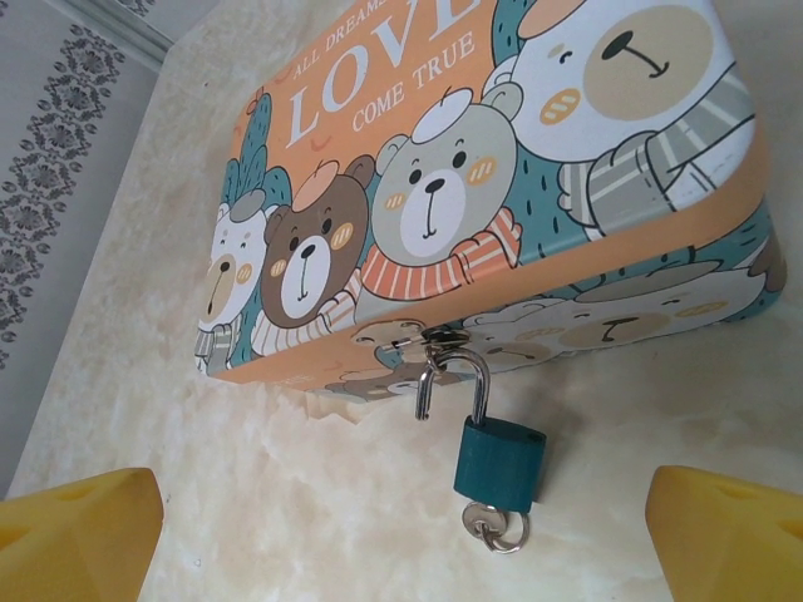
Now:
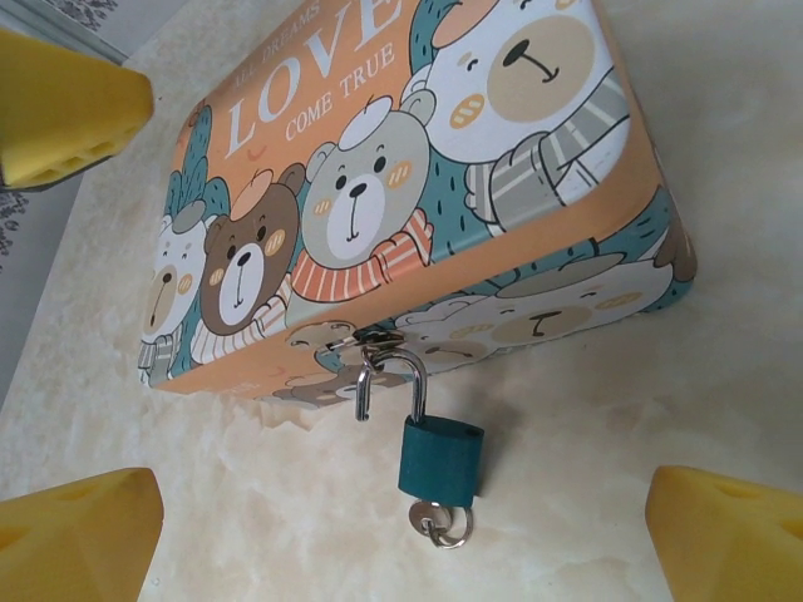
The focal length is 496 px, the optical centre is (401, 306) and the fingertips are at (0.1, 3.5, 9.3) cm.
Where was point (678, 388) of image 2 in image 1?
[760, 402]
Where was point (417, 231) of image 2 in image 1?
[503, 231]
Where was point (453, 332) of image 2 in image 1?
[520, 334]
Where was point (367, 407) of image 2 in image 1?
[427, 406]
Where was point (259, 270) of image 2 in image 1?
[324, 263]
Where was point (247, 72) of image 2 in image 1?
[310, 60]
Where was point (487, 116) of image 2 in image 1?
[583, 112]
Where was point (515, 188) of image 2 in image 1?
[617, 190]
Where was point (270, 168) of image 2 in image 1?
[335, 159]
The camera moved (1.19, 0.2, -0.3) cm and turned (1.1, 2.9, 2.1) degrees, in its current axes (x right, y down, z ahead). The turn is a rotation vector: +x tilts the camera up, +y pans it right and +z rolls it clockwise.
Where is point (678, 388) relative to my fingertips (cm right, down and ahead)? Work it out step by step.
Match in image 1: (760, 402)
Lens distortion: small
Without the rotation = (760, 402) rotated by (-1.1, -2.9, -2.1) degrees = (728, 396)
Parallax in x = 728 - 678 = 50 px
Pixels from centre = 728 - 401 = 327 px
Depth = (focal length * move right - pixels from centre * move ahead) / parallax = (496 * 1.19 - 327 * (-0.3)) / 50 = (590.24 - (-98.1)) / 50 = 688.34 / 50 = 13.8 cm
Right of the camera = (x - centre x) * depth / focal length = (678 - 401) * 13.8 / 496 = 7.7 cm
Down from the camera = (y - centre y) * depth / focal length = (388 - 306) * 13.8 / 496 = 2.3 cm
From the fingertips = (right, down, depth) - fingertips = (7.7, 2.3, 13.8) - (0.1, 3.5, 9.3) = (7.6, -1.2, 4.5) cm
Between the fingers? no
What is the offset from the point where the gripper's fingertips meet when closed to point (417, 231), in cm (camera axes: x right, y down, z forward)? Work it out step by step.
Match in image 1: (503, 231)
Lens distortion: small
Without the rotation = (503, 231) rotated by (-1.1, -2.9, -2.1) degrees = (474, 238)
Parallax in x = 474 - 417 = 57 px
Pixels from centre = 474 - 401 = 73 px
Depth = (focal length * move right - pixels from centre * move ahead) / parallax = (496 * 1.19 - 73 * (-0.3)) / 57 = (590.24 - (-21.9)) / 57 = 612.14 / 57 = 10.7 cm
Right of the camera = (x - centre x) * depth / focal length = (417 - 401) * 10.7 / 496 = 0.3 cm
Down from the camera = (y - centre y) * depth / focal length = (231 - 306) * 10.7 / 496 = -1.6 cm
From the fingertips = (right, down, depth) - fingertips = (0.3, -1.6, 10.7) - (0.1, 3.5, 9.3) = (0.2, -5.1, 1.4) cm
Between the fingers? no
